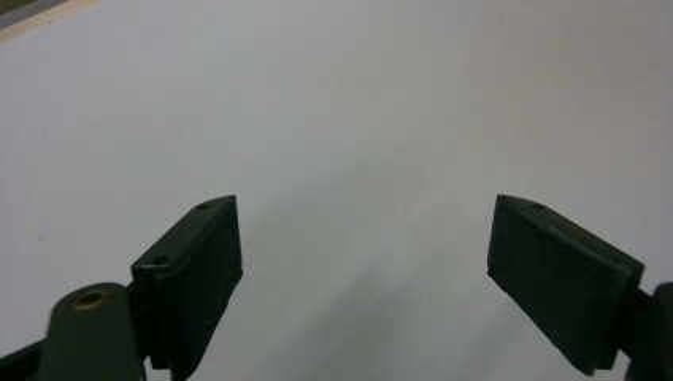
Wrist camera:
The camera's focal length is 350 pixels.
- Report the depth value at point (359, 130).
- Roughly 20.0 cm.
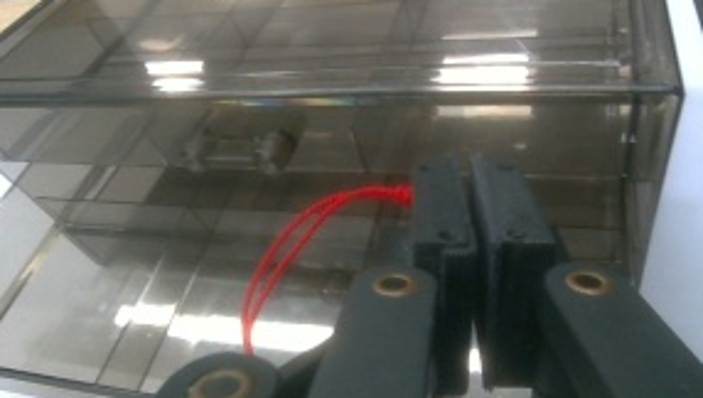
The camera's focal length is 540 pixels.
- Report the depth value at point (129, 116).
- Roughly 17.2 cm.
